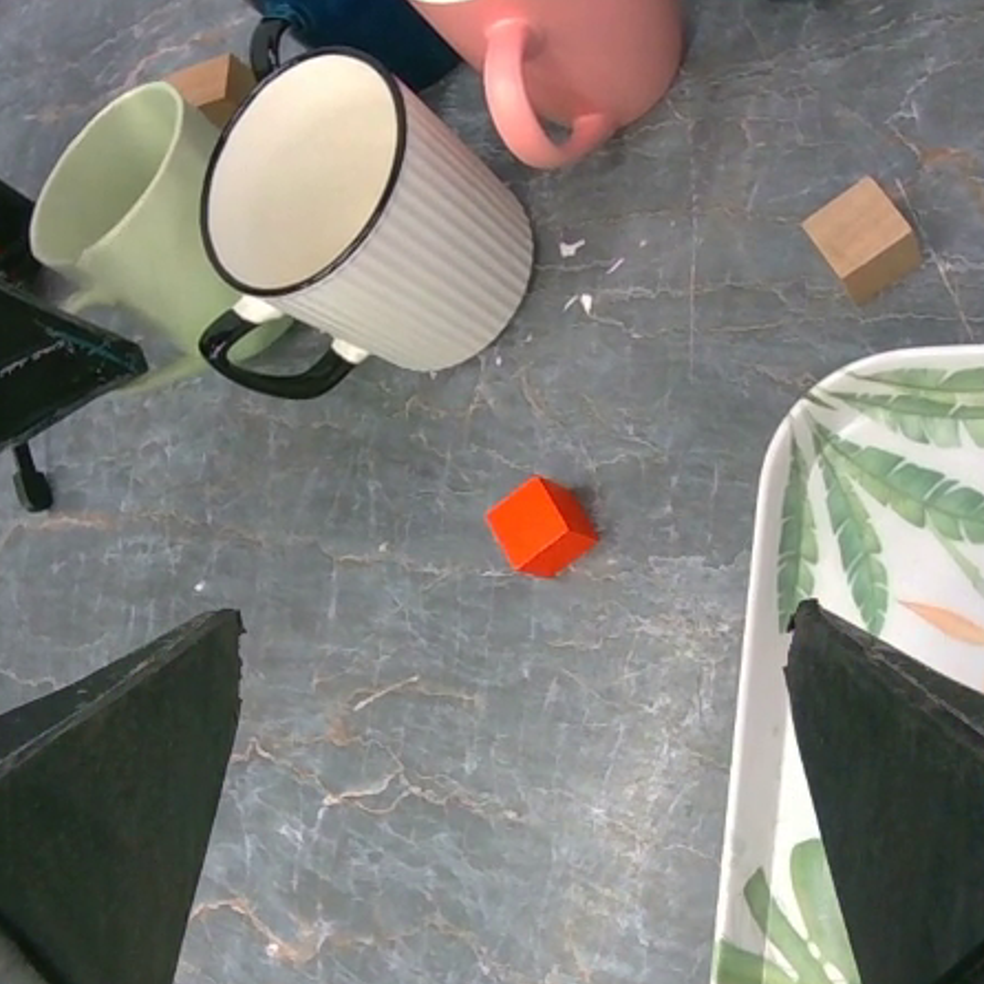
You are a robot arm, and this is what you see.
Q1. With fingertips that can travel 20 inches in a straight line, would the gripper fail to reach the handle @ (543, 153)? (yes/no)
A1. no

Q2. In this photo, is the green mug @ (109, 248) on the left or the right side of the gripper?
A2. left

